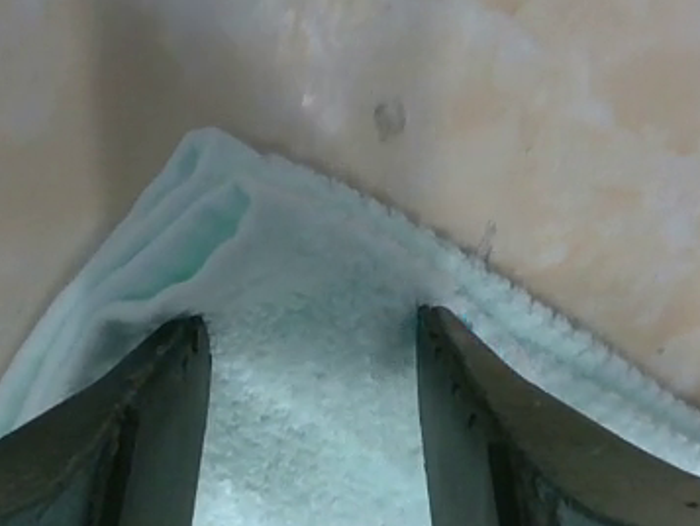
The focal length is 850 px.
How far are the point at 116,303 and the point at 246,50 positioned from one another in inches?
1.88

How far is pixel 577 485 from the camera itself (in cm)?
7.6

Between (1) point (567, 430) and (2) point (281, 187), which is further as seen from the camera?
(2) point (281, 187)

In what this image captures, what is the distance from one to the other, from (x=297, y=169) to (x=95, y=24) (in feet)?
0.135

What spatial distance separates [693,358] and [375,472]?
87 millimetres

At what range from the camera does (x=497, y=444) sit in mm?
90

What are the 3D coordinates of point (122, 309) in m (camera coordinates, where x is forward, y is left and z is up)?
(0.142, 0.039, -0.008)

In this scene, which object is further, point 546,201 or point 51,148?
point 546,201

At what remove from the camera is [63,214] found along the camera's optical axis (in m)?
0.132

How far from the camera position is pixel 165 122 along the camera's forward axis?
130 mm

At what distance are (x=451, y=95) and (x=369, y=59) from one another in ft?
0.058

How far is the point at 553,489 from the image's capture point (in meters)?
0.075

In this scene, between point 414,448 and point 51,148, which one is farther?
point 414,448

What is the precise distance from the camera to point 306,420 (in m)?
0.171

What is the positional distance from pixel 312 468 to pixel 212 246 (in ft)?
0.196

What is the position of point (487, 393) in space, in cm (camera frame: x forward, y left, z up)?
(10.4, -1.6, -1.6)

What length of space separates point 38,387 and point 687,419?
161 mm

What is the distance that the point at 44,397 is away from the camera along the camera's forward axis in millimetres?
147

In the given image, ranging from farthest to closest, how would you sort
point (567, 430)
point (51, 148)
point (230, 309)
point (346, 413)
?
point (346, 413)
point (230, 309)
point (51, 148)
point (567, 430)

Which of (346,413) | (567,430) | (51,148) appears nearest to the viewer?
(567,430)

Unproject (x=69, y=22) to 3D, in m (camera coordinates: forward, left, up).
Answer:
(0.116, 0.040, 0.034)

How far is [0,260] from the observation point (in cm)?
13.3

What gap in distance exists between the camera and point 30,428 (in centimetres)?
9.2
